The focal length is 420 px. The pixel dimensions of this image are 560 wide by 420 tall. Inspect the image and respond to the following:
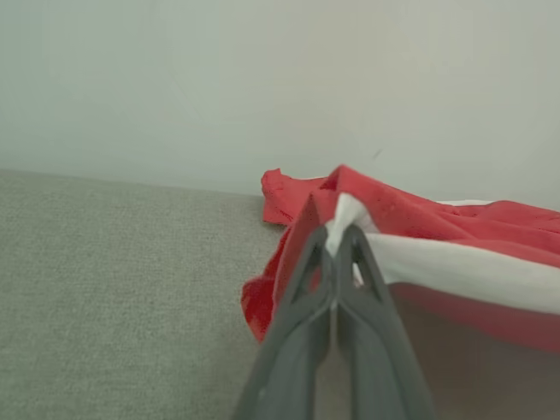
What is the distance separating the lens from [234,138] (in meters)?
0.495

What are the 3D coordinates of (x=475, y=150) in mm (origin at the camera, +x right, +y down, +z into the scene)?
(269, -84, 548)

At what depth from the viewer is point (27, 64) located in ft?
1.408

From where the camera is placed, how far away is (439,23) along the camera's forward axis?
1.500 ft

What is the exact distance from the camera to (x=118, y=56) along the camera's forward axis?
436 mm

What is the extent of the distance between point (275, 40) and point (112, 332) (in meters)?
0.353

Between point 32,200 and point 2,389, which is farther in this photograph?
point 32,200

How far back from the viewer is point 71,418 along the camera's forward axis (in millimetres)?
157

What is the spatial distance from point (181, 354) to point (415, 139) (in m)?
0.434

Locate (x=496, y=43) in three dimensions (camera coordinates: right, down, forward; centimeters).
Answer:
(25.9, -20.2, 47.6)

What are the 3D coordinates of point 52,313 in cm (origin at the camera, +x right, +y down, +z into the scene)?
(-10.2, 4.7, 19.5)

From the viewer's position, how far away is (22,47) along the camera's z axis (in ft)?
1.383

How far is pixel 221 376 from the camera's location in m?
0.183

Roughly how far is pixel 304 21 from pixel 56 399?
40.3cm

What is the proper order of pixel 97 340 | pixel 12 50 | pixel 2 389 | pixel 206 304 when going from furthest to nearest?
pixel 12 50, pixel 206 304, pixel 97 340, pixel 2 389

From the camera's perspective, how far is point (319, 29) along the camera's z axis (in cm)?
44.6

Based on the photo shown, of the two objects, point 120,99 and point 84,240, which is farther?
point 120,99

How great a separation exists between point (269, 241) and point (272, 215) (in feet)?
0.100

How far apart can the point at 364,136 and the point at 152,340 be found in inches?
15.47

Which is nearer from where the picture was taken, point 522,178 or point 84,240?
point 84,240

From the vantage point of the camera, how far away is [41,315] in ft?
0.633

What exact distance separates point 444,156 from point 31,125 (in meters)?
0.488

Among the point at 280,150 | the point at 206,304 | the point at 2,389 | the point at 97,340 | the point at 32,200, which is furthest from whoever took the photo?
the point at 280,150
